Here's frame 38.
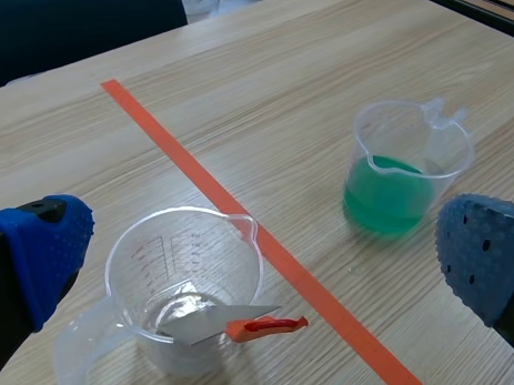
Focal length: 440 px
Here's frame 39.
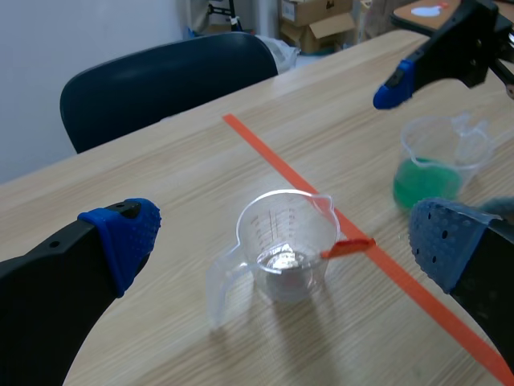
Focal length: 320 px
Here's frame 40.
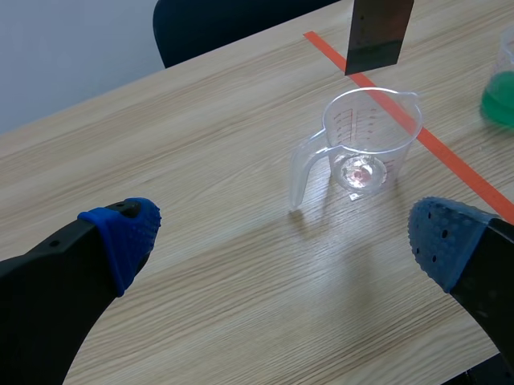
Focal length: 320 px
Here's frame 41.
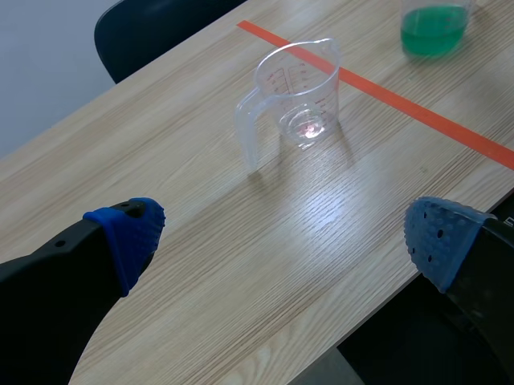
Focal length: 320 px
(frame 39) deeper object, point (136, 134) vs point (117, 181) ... Point (136, 134).
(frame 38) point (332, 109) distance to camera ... 51.2 cm.
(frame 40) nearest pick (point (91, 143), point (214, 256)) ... Point (214, 256).
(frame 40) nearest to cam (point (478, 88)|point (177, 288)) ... Point (177, 288).
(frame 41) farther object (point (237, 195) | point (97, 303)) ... Point (237, 195).
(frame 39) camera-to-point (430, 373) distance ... 27.2 cm.
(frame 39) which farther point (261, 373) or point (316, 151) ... Point (316, 151).
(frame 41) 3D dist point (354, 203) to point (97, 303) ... 27.6 cm.
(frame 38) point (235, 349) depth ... 31.2 cm.
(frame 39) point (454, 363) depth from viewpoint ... 27.6 cm.
